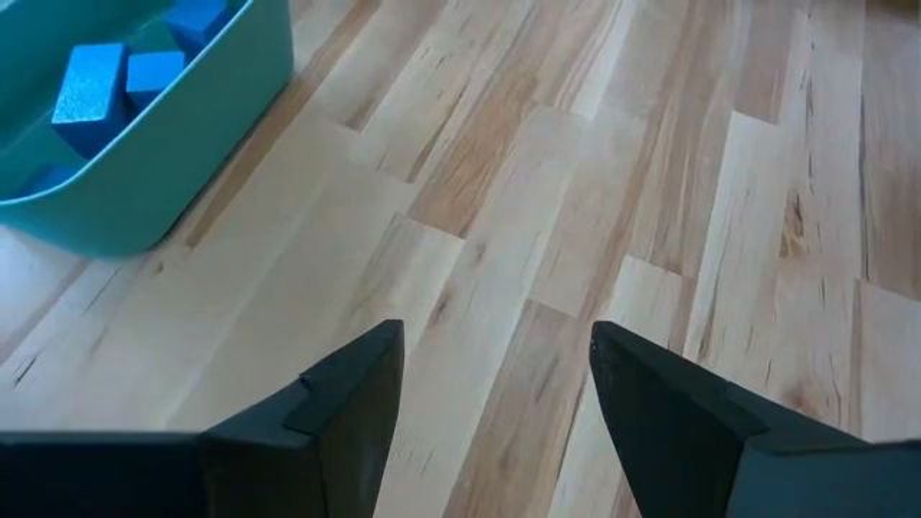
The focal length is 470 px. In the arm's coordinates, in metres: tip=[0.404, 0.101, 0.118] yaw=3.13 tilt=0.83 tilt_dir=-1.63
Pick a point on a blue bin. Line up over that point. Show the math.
Blue bin: at (104, 215)
Spot straight below the gripper: (471, 425)
Gap right in the picture ≈ -0.164 m
Gap up in the picture ≈ 0.078 m
Picture right, in the arm's axes = (cos(yaw), sin(yaw)) = (cos(3.13), sin(3.13)) = (-1.000, 0.012)
Picture up, in the arm's axes = (-sin(yaw), cos(yaw)) = (-0.012, -1.000)
Move = gap right · picture right + gap up · picture up = -0.164 · (-1.000, 0.012) + 0.078 · (-0.012, -1.000) = (0.163, -0.080) m
Target = tip + move = (0.404, 0.101) + (0.163, -0.080) = (0.567, 0.021) m
Distance to move = √(0.163² + (-0.080)²) = 0.182 m
Lined up before the move (within 0.02 m)? 0.182 ≥ 0.02, so no
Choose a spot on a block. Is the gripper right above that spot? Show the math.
Block: at (88, 117)
Spot straight below the gripper: (471, 425)
Gap right in the picture ≈ -0.204 m
Gap up in the picture ≈ 0.147 m
Picture right, in the arm's axes = (cos(yaw), sin(yaw)) = (cos(3.13), sin(3.13)) = (-1.000, 0.012)
Picture up, in the arm's axes = (-sin(yaw), cos(yaw)) = (-0.012, -1.000)
Move = gap right · picture right + gap up · picture up = -0.204 · (-1.000, 0.012) + 0.147 · (-0.012, -1.000) = (0.202, -0.149) m
Target = tip + move = (0.404, 0.101) + (0.202, -0.149) = (0.606, -0.048) m
Distance to move = √(0.202² + (-0.149)²) = 0.251 m
Lined up (within 0.02 m)? 0.251 ≥ 0.02, so no
